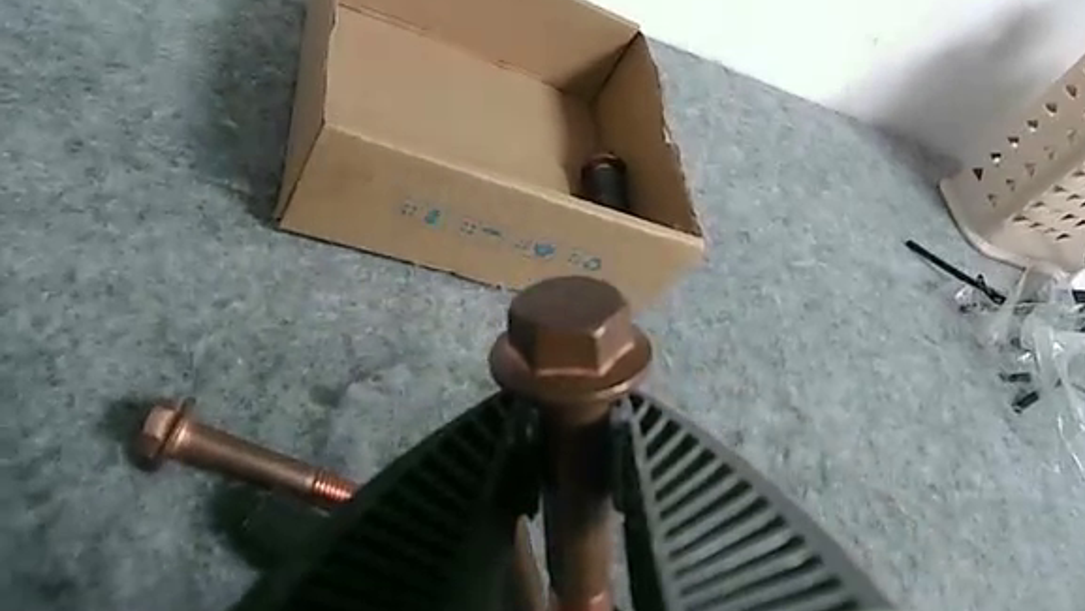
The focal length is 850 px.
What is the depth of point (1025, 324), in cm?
49.7
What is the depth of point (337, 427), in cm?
25.7
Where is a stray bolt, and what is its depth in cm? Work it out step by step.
Pixel: (234, 455)
Endpoints: (142, 426), (325, 470)
Size in the image = √((325 - 142)² + (470 - 426)²) = 188 px
Actual size ≈ 4.8 cm
Depth = focal length × actual size / size in the image = 850 × 4.8 / 188 = 21.7 cm
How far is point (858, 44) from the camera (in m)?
0.575
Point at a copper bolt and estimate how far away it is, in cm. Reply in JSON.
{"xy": [570, 344], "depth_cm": 10.7}
